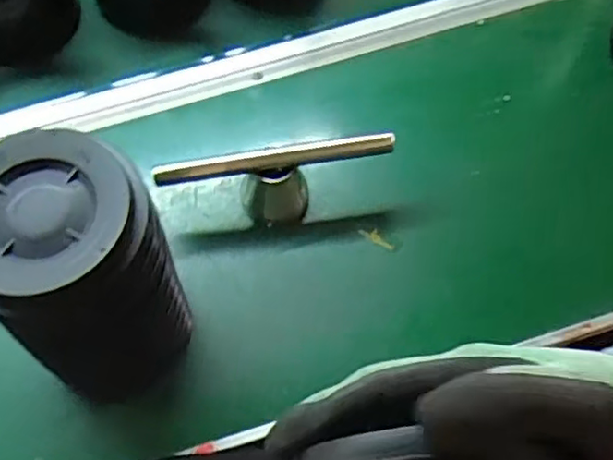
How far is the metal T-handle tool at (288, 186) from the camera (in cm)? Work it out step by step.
Edge pixels: (152, 181), (395, 145)
Actual size across the line of sight ~ 21.5 cm
Size in the image = sqrt((395 - 152)**2 + (181 - 145)**2) = 246 px
Focal length ~ 650 px
Depth = focal length * actual size / size in the image = 650 * 21.5 / 246 = 56.8 cm
